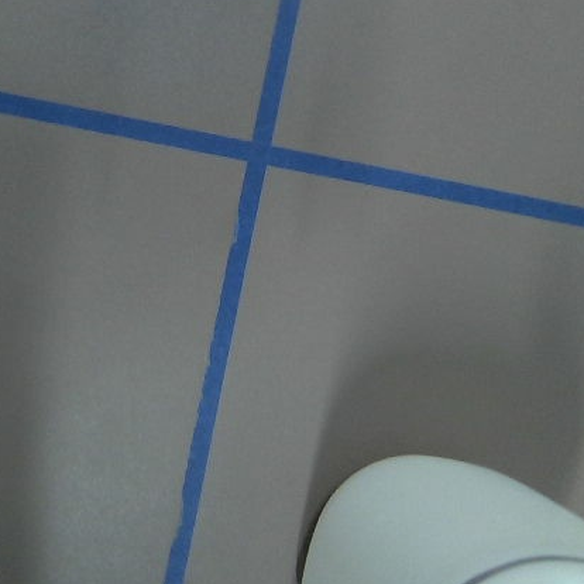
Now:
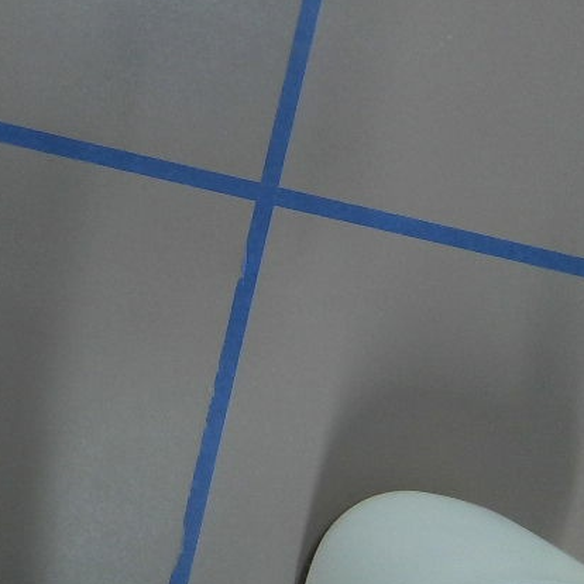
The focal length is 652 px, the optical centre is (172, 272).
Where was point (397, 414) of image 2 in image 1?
[399, 378]
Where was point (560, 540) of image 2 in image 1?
[568, 500]
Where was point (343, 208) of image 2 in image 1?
[340, 165]
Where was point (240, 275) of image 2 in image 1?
[233, 240]
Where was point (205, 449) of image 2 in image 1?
[202, 420]
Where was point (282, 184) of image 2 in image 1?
[275, 142]
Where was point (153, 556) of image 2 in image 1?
[152, 529]
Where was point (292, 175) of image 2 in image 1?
[285, 133]
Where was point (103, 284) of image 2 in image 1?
[90, 254]
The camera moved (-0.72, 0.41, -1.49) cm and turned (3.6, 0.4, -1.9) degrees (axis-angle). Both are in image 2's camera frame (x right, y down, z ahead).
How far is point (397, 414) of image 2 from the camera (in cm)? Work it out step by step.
Match in image 1: (399, 378)
Lens distortion: small
Without the rotation = (399, 378) rotated by (-3.6, -0.4, 1.9) degrees = (392, 428)
Shift in y = 428 - 414 = 14 px
Pixels from centre = 428 - 272 = 156 px
Depth = (focal length * move down - pixels from centre * move ahead) / shift = (652 * 0.41 - 156 * (-1.49)) / 14 = (267.32 - (-232.44)) / 14 = 499.76 / 14 = 35.7 cm
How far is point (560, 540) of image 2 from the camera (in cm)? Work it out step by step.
Match in image 1: (568, 500)
Lens distortion: small
Without the rotation = (568, 500) rotated by (-3.6, -0.4, 1.9) degrees = (563, 559)
Shift in y = 559 - 540 = 19 px
Pixels from centre = 559 - 272 = 287 px
Depth = (focal length * move down - pixels from centre * move ahead) / shift = (652 * 0.41 - 287 * (-1.49)) / 19 = (267.32 - (-427.63)) / 19 = 694.95 / 19 = 36.6 cm
